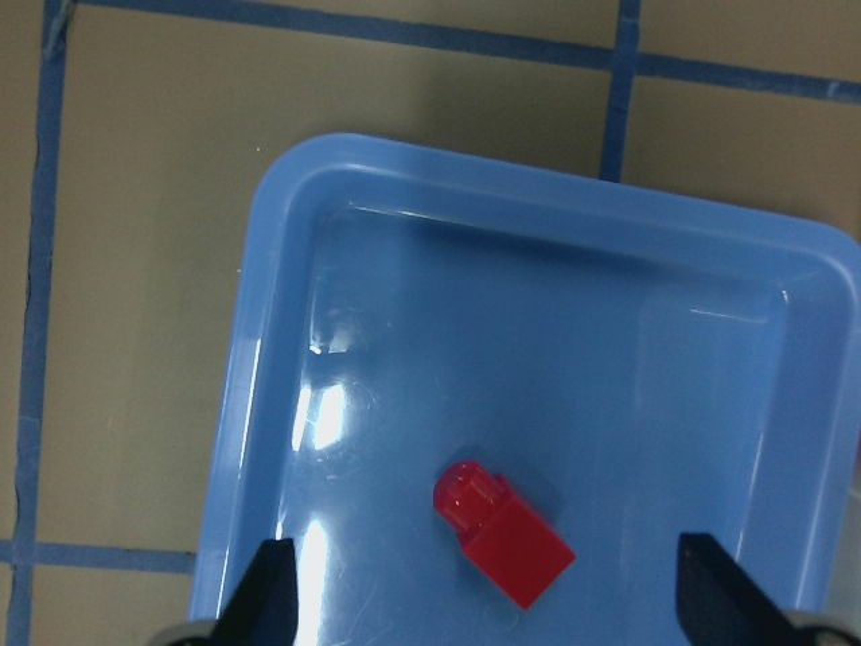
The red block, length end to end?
6.1 cm.
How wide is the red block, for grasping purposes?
3.1 cm.
